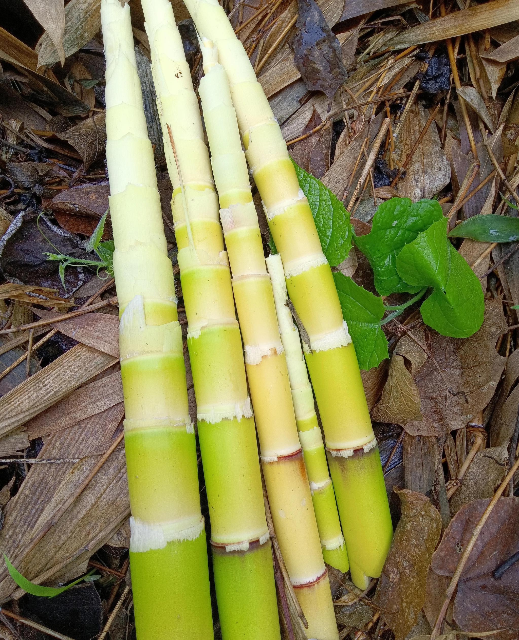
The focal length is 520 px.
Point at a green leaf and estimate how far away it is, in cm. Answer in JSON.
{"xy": [446, 283], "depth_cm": 20.8}
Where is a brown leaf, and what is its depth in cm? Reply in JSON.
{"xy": [459, 375], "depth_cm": 23.0}
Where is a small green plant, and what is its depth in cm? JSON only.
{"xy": [396, 268], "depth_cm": 21.9}
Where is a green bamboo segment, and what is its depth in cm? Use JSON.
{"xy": [307, 426], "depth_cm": 20.8}
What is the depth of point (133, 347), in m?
0.19
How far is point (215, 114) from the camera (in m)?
0.21
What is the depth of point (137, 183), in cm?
20.1
